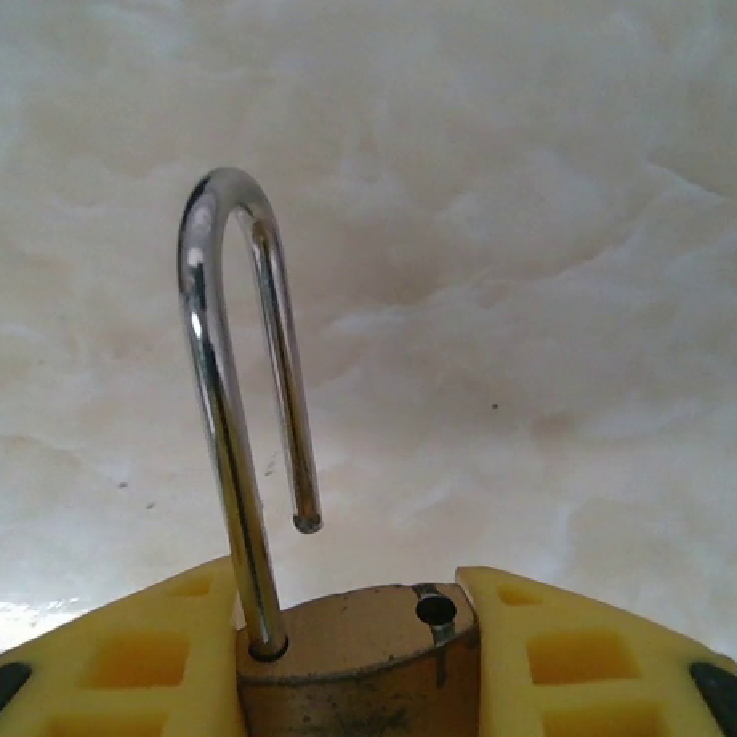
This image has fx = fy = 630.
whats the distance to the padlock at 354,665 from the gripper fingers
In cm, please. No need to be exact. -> Approx. 2 cm.
